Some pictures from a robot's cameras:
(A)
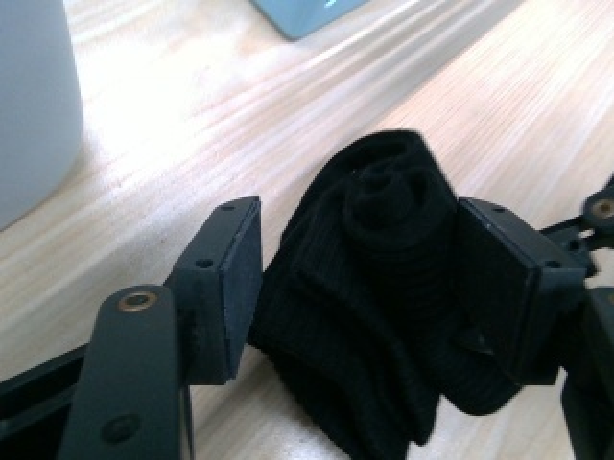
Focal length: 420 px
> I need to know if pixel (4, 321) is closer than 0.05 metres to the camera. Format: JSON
{"value": false}
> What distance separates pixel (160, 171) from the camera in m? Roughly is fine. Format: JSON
{"value_m": 0.14}
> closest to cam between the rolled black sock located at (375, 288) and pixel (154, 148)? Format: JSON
{"value": "rolled black sock located at (375, 288)"}
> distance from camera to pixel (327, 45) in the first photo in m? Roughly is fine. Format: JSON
{"value_m": 0.18}
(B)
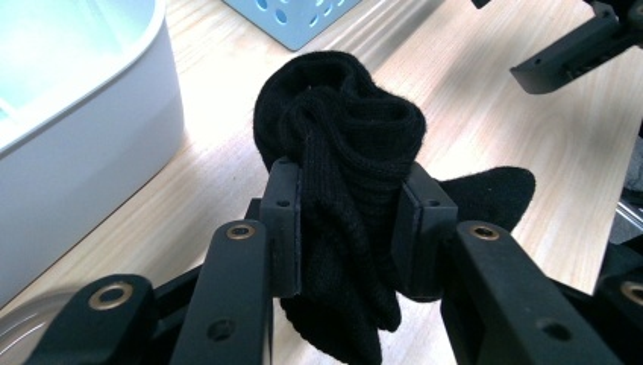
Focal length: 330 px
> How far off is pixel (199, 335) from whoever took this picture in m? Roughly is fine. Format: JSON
{"value_m": 0.05}
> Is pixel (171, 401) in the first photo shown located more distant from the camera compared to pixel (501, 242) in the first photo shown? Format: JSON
{"value": false}
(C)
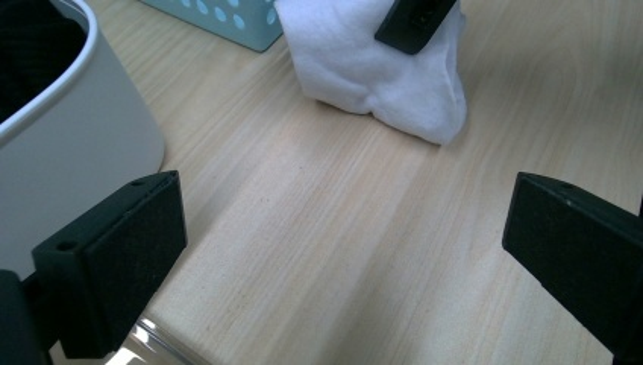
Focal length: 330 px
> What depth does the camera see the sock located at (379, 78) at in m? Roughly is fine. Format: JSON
{"value_m": 0.17}
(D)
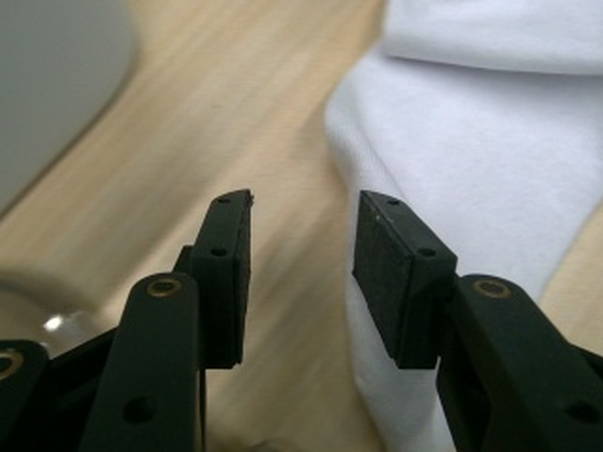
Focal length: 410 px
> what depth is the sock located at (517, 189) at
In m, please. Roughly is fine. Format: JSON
{"value_m": 0.12}
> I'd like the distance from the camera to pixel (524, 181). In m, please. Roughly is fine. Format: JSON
{"value_m": 0.12}
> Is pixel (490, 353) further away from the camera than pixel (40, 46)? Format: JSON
{"value": false}
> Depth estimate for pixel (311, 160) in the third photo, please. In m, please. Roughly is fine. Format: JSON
{"value_m": 0.18}
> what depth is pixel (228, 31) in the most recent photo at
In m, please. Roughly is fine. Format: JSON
{"value_m": 0.14}
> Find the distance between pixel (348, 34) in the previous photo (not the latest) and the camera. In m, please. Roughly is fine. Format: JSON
{"value_m": 0.16}
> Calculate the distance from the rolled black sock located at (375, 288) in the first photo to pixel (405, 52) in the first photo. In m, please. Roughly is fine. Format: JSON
{"value_m": 0.13}
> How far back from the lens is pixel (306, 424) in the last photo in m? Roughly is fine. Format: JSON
{"value_m": 0.11}
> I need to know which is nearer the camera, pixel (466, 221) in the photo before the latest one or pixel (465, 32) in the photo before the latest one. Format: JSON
{"value": "pixel (466, 221) in the photo before the latest one"}
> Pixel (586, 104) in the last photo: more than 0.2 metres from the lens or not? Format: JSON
{"value": false}
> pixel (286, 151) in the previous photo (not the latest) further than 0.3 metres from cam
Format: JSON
{"value": false}
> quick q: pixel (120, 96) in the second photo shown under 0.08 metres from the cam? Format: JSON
{"value": false}
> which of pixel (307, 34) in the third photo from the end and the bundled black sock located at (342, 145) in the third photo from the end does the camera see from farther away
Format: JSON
{"value": "pixel (307, 34) in the third photo from the end"}
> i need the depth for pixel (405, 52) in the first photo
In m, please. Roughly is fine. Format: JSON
{"value_m": 0.19}
